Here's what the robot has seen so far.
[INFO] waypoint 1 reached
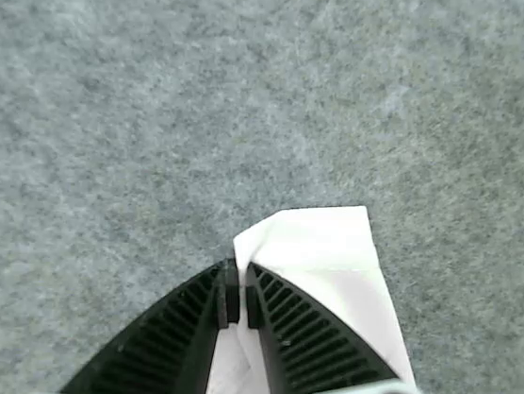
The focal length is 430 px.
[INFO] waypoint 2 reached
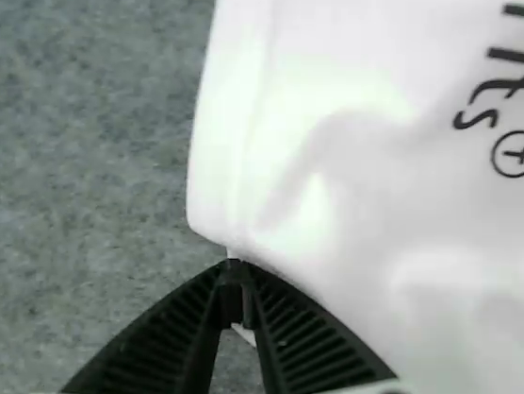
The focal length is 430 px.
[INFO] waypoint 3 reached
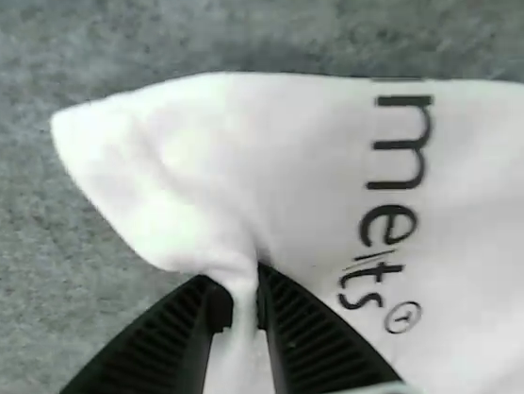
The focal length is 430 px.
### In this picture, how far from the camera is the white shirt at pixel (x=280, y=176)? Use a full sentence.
In camera coordinates, the white shirt at pixel (x=280, y=176) has a depth of 102 millimeters.

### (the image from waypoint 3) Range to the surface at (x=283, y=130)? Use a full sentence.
The distance between the camera and the surface at (x=283, y=130) comes out to 96 millimeters.

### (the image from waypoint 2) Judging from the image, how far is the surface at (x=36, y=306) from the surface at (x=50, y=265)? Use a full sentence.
The distance from the surface at (x=36, y=306) to the surface at (x=50, y=265) is 15 millimeters.

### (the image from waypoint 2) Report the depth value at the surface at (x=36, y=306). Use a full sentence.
From where the picture was taken, the surface at (x=36, y=306) is about 135 millimeters away.

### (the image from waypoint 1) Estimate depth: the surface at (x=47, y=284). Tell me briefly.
The camera depth at the surface at (x=47, y=284) is 122 millimeters.

